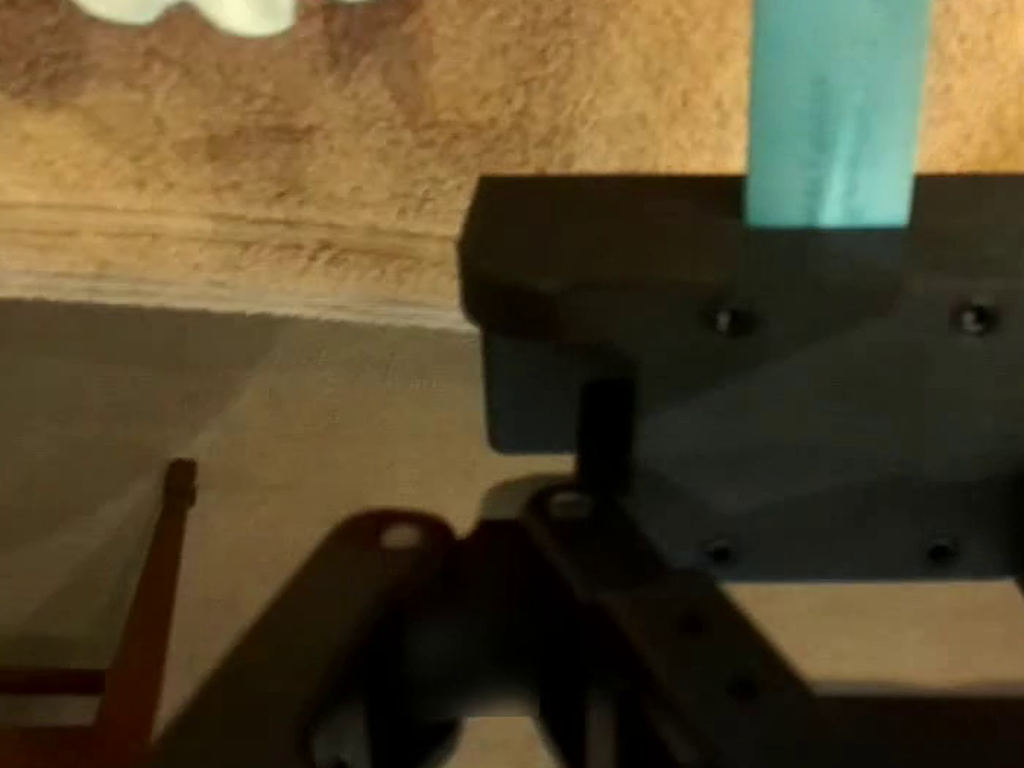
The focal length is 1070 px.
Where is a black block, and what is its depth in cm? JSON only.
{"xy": [846, 366], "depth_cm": 13.2}
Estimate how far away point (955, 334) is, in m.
0.13
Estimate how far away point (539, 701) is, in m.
0.12
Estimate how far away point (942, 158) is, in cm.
30.4
